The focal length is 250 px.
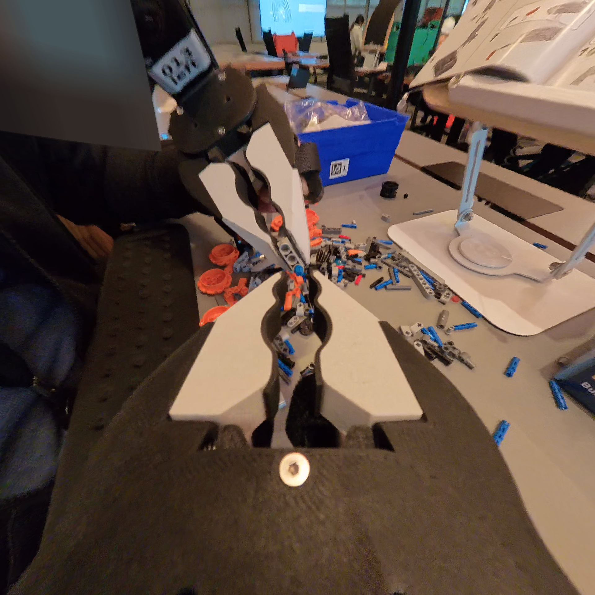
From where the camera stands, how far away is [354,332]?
0.089m

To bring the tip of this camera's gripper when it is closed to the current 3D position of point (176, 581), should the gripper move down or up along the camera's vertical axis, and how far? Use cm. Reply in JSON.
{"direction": "down", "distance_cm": 5.7}

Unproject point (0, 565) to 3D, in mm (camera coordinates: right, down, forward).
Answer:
(-165, 149, 139)

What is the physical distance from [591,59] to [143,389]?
356 millimetres

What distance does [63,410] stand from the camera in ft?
0.651

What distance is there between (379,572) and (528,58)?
344 mm

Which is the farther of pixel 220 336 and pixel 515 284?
pixel 515 284

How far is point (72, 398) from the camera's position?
208mm

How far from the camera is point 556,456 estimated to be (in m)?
0.181

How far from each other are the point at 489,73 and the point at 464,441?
33.8 cm

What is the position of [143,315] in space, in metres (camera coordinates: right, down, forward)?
(-0.157, 0.018, 0.253)

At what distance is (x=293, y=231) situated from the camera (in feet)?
0.553

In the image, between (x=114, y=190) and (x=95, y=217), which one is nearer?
(x=114, y=190)

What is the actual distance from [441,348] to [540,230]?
0.321 m

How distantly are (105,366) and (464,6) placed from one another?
720.0 cm

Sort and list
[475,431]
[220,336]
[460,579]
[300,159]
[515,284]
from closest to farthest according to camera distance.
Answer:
[460,579] < [475,431] < [220,336] < [300,159] < [515,284]

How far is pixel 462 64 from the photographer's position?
259 mm

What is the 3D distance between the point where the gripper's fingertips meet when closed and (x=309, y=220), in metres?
0.264

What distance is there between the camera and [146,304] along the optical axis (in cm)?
26.4

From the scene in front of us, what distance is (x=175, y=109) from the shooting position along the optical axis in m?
0.193

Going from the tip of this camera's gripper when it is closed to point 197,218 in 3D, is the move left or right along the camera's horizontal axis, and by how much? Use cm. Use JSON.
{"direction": "left", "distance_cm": 17.0}

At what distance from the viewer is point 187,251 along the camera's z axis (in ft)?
1.122

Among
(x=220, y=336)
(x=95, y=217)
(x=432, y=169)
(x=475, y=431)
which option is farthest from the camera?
(x=432, y=169)

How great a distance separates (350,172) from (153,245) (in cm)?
39.0

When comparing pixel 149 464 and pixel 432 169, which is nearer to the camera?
pixel 149 464

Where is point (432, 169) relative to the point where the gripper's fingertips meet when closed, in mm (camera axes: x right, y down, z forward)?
(301, -272, 405)

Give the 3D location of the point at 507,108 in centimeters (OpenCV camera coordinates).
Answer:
(18.8, -16.9, 22.3)
